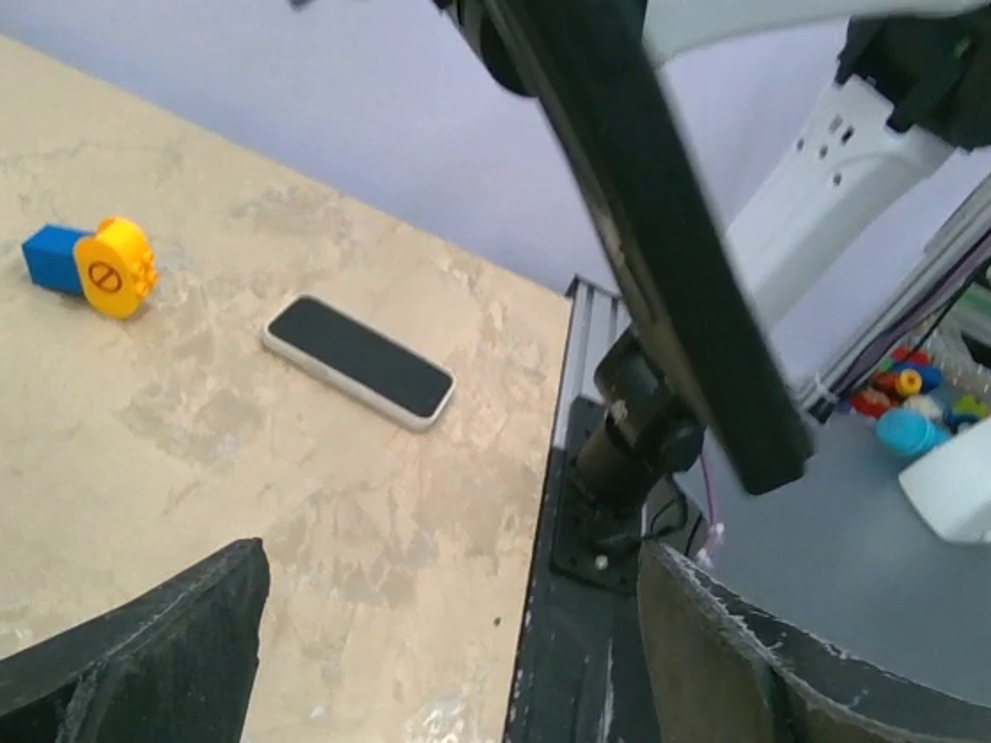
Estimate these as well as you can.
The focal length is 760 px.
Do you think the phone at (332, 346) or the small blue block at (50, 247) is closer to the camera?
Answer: the small blue block
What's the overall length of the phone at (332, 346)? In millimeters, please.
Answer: 150 millimeters
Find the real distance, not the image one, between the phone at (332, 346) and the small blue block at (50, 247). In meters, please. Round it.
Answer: 0.20 meters
